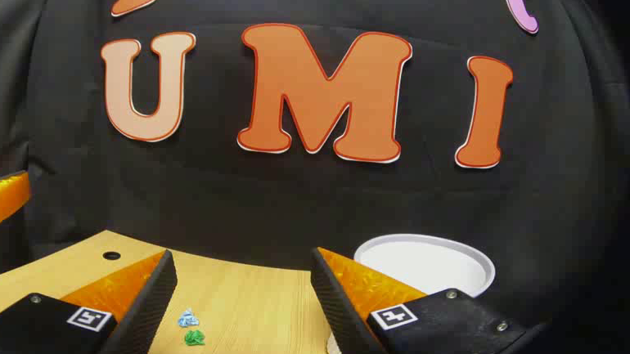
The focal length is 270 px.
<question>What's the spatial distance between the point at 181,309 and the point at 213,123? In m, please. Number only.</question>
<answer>0.461</answer>
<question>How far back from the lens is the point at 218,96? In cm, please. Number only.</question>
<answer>48.7</answer>
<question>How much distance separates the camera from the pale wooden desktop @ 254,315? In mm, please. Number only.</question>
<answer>457</answer>
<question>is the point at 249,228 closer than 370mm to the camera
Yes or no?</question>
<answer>no</answer>
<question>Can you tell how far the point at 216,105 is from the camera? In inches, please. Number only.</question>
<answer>19.5</answer>
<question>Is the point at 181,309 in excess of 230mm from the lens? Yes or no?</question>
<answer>yes</answer>
